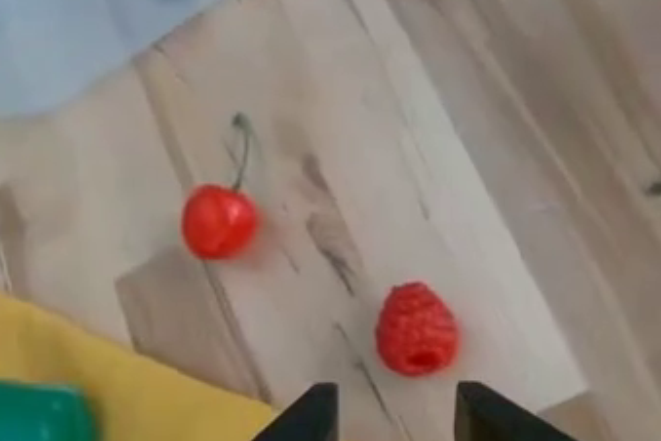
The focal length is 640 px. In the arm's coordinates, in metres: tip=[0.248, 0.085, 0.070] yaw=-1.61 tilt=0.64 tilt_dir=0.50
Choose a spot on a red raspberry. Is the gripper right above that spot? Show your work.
Red raspberry: at (418, 328)
Going straight down, the gripper lands at: (481, 413)
Gap right in the image ≈ -0.013 m
Gap up in the image ≈ 0.023 m
Image right, in the arm's axes = (cos(yaw), sin(yaw)) = (cos(-1.61), sin(-1.61)) = (-0.039, -0.999)
Image up, in the arm's axes = (-sin(yaw), cos(yaw)) = (0.999, -0.039)
Move = gap right × image right + gap up × image up = -0.013 × (-0.039, -0.999) + 0.023 × (0.999, -0.039) = (0.023, 0.012) m
New position = tip + move = (0.248, 0.085) + (0.023, 0.012) = (0.271, 0.097) m
Length of the move = √(0.023² + 0.012²) = 0.026 m
Lined up (within 0.02 m)? 0.026 ≥ 0.02, so no
